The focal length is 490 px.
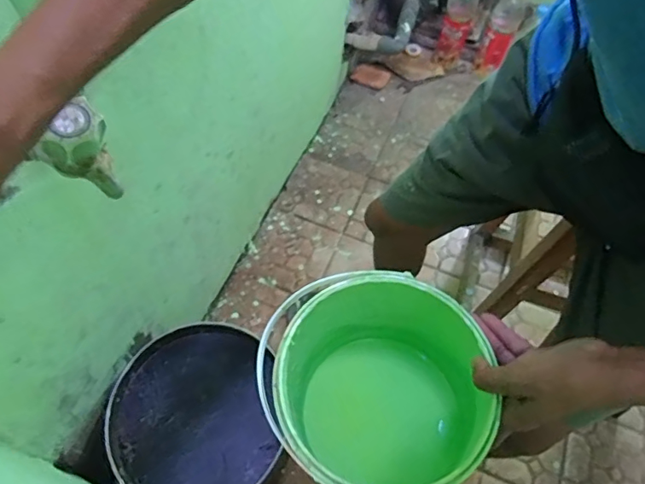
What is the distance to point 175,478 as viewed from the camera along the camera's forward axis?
0.79 m

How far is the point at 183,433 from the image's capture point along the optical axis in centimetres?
82.8

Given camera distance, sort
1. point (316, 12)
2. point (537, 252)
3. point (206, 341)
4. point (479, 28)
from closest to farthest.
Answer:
point (537, 252) → point (206, 341) → point (316, 12) → point (479, 28)

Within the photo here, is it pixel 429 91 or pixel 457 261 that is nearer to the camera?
pixel 457 261

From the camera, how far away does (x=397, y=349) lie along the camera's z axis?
602 mm

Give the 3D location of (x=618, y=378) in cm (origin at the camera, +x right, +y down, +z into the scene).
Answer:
(20.0, 9.2, 34.0)

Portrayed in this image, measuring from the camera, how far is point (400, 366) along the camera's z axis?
0.59 m

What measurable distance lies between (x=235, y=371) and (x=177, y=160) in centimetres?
38.9

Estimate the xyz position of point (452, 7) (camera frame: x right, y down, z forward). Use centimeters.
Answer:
(38.5, -69.6, 143.1)

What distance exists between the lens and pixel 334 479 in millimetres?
387

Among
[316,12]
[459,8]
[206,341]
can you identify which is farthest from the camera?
[459,8]

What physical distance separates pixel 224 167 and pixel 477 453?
0.68 m

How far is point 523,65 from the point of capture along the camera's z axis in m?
0.50

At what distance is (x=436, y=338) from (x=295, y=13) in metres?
0.74

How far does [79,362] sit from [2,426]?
127 millimetres

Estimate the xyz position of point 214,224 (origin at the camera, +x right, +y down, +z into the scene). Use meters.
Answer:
(-0.212, -0.034, 0.961)

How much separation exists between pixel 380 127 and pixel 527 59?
973mm

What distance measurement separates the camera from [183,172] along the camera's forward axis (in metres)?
0.77

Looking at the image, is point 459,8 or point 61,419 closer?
point 61,419

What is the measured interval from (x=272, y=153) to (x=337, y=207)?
249 millimetres

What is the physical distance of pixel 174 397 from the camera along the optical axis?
85.5 centimetres

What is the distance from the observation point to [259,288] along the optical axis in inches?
46.53
